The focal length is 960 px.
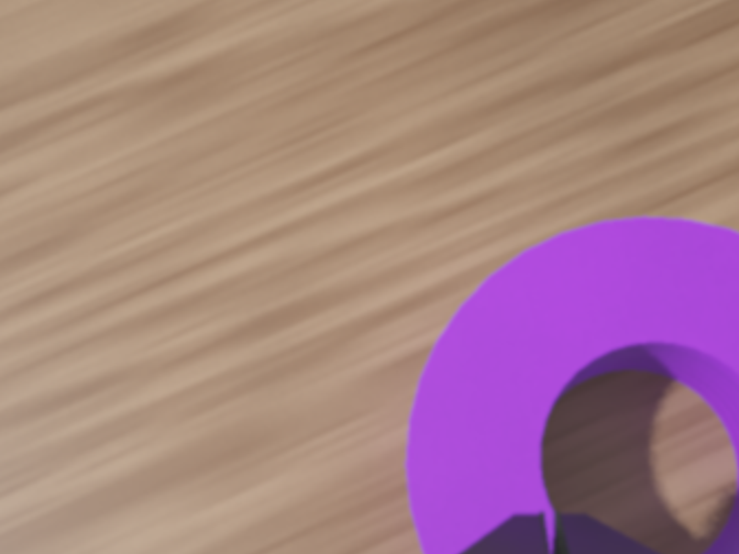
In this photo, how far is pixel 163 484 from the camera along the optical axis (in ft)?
0.481

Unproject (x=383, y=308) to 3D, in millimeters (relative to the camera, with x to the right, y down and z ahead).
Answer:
(2, 5, 152)

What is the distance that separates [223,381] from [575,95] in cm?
7.3

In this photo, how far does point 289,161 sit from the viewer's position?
160mm

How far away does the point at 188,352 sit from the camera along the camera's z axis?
0.500ft

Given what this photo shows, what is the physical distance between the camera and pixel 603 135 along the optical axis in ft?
0.516

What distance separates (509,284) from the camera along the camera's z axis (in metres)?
0.132

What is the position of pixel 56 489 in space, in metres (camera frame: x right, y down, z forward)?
(-0.048, 0.033, 0.148)

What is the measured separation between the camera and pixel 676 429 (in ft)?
0.468

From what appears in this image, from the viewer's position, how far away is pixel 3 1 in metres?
0.173

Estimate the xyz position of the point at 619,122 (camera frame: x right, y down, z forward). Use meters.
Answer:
(0.041, -0.025, 0.158)

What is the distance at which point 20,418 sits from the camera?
15.2cm

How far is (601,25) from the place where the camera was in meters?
0.163
